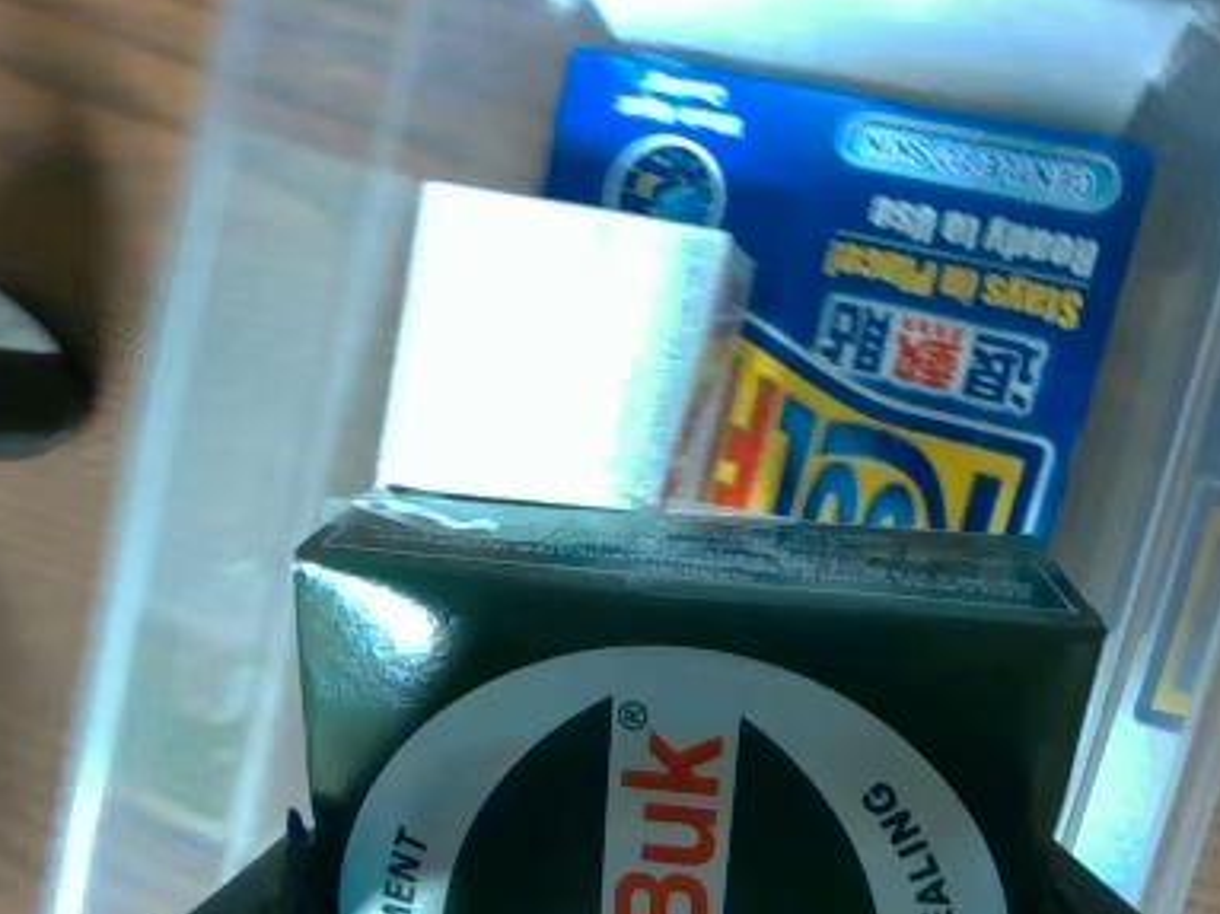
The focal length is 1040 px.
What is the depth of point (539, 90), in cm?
21.6
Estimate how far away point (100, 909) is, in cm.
25.8
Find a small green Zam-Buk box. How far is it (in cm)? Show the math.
Pixel: (692, 734)
Edge pixels: (316, 802), (1055, 814)
Size in the image = √((1055 − 316)² + (814 − 802)²) = 739 px
True size ≈ 5.6 cm
Distance from the camera = focal length × true size / size in the image = 1040 × 5.6 / 739 = 7.9 cm
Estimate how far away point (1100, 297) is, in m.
0.164
